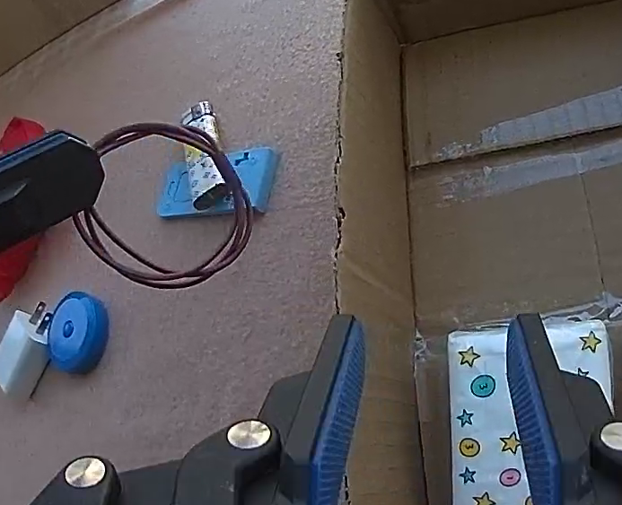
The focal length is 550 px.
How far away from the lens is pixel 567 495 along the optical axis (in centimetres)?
6.9

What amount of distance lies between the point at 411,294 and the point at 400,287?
12 mm

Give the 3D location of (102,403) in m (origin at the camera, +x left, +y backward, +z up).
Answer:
(0.124, -0.301, -0.088)

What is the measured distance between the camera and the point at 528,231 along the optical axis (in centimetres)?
21.4

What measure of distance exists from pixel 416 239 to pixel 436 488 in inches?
4.16

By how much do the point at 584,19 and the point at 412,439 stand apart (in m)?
0.21

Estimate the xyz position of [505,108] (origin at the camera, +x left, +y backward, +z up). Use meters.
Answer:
(-0.088, -0.237, 0.066)

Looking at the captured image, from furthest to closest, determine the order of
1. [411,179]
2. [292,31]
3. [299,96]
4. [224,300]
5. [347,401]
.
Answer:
[292,31]
[299,96]
[224,300]
[411,179]
[347,401]

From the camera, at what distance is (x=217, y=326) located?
27.8cm

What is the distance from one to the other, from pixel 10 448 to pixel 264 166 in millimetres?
270

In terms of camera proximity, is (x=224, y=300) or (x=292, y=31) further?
(x=292, y=31)

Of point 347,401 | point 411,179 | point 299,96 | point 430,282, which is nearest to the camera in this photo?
point 347,401

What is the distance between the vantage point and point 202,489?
0.07 m

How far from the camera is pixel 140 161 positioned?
1.179ft

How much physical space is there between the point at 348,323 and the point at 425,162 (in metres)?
0.15

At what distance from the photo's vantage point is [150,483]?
80mm

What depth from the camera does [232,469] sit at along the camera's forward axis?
78mm

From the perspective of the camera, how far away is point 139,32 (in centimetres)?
43.3

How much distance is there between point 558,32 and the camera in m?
0.24

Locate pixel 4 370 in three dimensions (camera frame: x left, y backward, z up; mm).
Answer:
(207, -324, -82)

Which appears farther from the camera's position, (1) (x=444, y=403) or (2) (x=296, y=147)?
(2) (x=296, y=147)

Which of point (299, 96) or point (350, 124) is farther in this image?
point (299, 96)

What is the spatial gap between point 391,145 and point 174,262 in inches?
5.61
